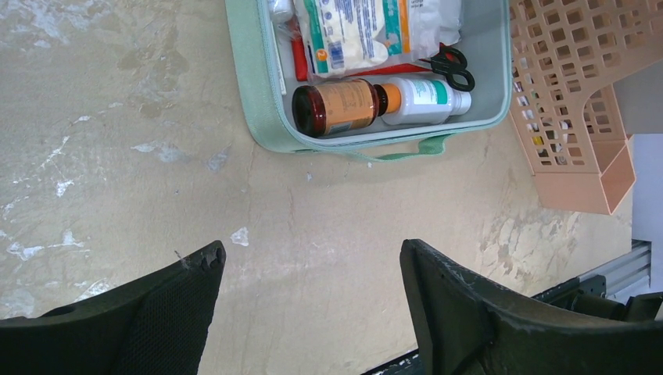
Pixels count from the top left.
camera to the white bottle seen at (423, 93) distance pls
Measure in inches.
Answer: I'd estimate 12.7 inches.
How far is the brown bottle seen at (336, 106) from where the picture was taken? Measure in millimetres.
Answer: Maybe 278 millimetres.
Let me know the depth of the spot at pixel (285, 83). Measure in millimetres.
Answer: 299 millimetres or so.
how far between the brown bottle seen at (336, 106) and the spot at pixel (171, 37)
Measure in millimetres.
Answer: roughly 141 millimetres
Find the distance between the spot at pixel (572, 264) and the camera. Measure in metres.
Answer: Maybe 0.573 metres.
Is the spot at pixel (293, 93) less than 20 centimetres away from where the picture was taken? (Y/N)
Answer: N
